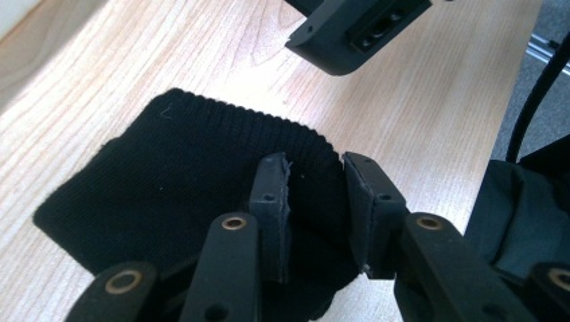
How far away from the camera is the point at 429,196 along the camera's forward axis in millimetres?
147

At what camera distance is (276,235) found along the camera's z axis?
7.2cm

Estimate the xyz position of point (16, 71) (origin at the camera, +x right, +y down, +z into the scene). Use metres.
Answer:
(-0.128, -0.043, 0.138)

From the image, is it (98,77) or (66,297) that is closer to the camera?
(66,297)

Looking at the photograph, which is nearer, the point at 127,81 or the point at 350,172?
the point at 350,172

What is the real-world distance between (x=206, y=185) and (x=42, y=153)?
0.302 ft

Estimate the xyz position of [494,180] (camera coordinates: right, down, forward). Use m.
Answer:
(0.175, 0.016, 0.242)

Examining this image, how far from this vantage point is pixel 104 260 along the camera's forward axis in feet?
0.258

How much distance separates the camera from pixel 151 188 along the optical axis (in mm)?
90

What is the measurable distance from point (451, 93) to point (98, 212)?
175 mm

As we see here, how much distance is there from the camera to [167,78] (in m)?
0.146

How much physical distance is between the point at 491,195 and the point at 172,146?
0.242 metres

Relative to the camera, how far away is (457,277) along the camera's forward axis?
53 millimetres

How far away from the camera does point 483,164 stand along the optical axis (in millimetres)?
155

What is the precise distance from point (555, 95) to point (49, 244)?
135.4cm

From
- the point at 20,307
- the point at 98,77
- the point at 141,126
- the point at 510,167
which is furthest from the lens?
the point at 510,167

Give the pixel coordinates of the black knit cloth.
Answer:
(182, 181)

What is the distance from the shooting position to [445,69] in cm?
16.7
